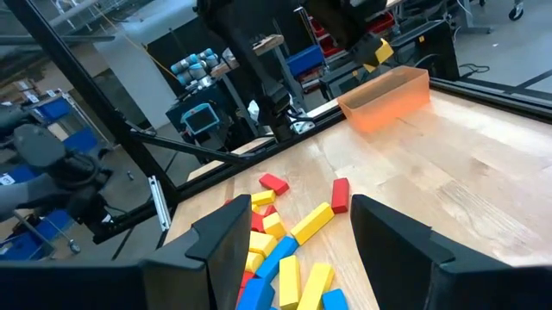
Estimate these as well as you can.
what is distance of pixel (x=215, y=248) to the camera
Approximately 6.3cm
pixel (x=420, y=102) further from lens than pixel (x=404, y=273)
Yes
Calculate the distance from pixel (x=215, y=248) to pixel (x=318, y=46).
Approximately 371.1cm
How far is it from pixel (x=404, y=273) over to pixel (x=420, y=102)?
Approximately 63.7cm
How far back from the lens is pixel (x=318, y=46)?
Approximately 346.2cm
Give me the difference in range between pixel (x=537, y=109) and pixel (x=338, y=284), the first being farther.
Approximately 7.2cm
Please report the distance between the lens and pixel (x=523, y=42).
Approximately 243.1cm
